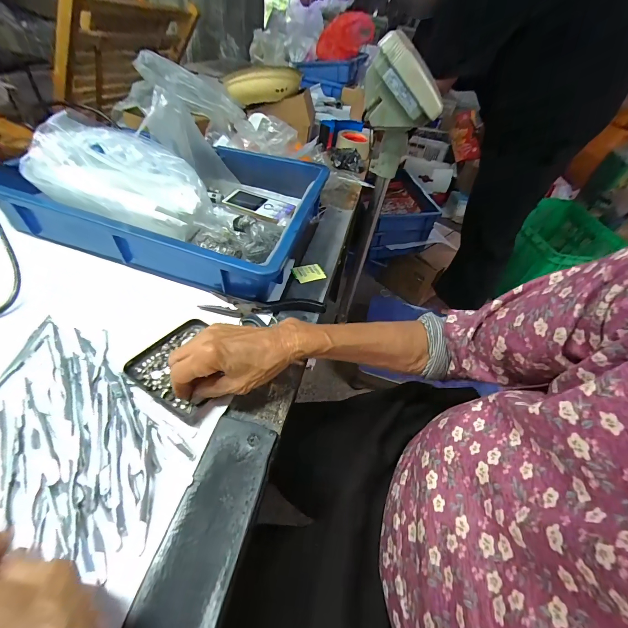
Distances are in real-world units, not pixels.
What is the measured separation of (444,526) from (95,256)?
527 millimetres

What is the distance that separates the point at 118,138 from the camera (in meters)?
0.388

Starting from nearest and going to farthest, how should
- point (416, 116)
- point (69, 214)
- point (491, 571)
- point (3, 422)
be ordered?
point (491, 571)
point (3, 422)
point (69, 214)
point (416, 116)

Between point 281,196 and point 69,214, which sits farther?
point 281,196

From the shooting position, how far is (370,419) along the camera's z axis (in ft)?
1.416

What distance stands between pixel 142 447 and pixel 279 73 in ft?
2.873

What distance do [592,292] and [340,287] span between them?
1231 mm

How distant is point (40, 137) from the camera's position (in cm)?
35.7

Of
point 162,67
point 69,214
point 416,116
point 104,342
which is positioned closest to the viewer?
point 104,342

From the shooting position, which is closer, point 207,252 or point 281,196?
point 207,252

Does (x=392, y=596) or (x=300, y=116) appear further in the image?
(x=300, y=116)

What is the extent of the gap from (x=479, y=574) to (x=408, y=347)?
0.191m

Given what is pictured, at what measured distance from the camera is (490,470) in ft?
0.757

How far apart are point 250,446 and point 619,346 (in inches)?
10.72

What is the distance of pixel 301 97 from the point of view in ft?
2.542

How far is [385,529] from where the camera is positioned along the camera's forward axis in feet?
1.010

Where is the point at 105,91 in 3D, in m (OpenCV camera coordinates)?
(-0.823, -0.879, 1.201)

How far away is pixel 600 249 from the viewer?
1583 mm

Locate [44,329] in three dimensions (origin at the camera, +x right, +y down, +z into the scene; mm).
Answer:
(-299, 17, 338)

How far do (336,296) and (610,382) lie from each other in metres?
1.327

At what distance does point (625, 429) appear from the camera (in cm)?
16.1

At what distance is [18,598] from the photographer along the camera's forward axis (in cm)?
14.3

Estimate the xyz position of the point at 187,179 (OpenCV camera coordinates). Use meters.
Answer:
(-0.177, -0.190, 0.428)
